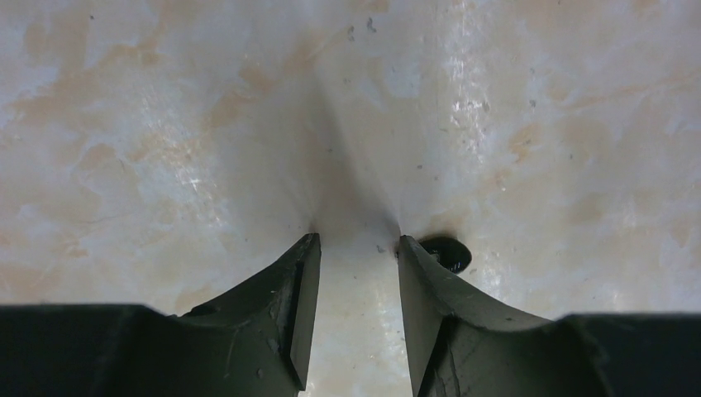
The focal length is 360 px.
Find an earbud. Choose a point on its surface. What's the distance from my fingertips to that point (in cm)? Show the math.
Where the fingertips would meet: at (356, 245), depth ≈ 14.9 cm
Earbud: at (445, 253), depth ≈ 15.5 cm
Ahead = object depth - fingertip depth = 15.5 - 14.9 = 0.6 cm
Right of the fingertips ≈ 3.9 cm
Down from the fingertips ≈ 0.4 cm
Total distance = √(ahead² + right² + down²) = √(0.6² + 3.9² + 0.4²) = 4.0 cm
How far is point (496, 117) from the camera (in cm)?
13.5
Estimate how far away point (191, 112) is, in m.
0.124
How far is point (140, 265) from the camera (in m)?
0.149
